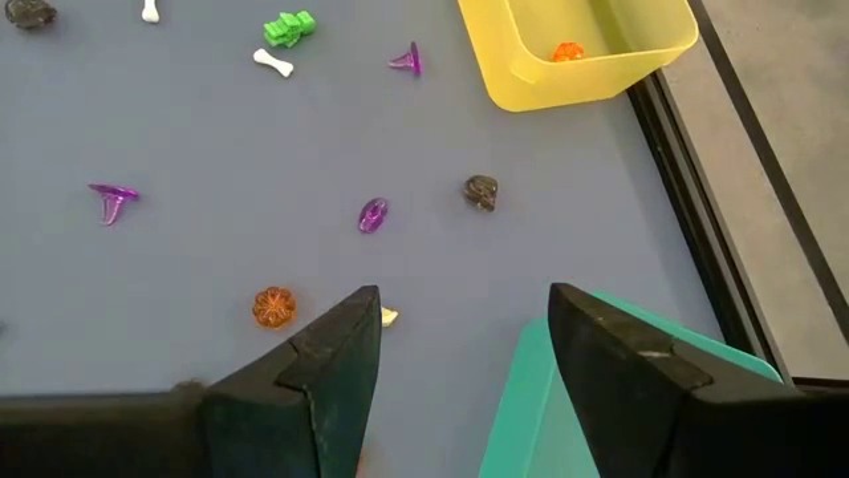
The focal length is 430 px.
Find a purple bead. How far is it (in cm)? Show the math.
Position in the image: (376, 207)
Edge pixels: (365, 232), (380, 198)
Apparent size = √((380 − 365)² + (232 − 198)²) = 37 px
Physical size ≈ 2.4 cm
Distance = focal length × physical size / apparent size = 430 × 2.4 / 37 = 27.9 cm
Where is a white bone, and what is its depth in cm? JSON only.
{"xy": [263, 59], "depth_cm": 27.9}
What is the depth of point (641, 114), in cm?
32.7
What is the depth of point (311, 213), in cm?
26.4
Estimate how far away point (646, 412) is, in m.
0.067
